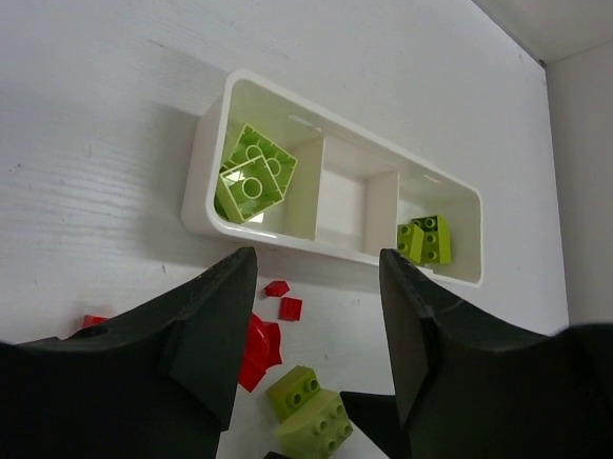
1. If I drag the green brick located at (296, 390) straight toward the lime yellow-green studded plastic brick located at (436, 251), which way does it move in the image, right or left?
right
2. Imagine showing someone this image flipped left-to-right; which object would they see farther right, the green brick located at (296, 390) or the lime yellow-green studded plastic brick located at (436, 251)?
the green brick
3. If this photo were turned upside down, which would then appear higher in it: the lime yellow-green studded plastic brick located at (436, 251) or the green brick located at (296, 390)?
the green brick
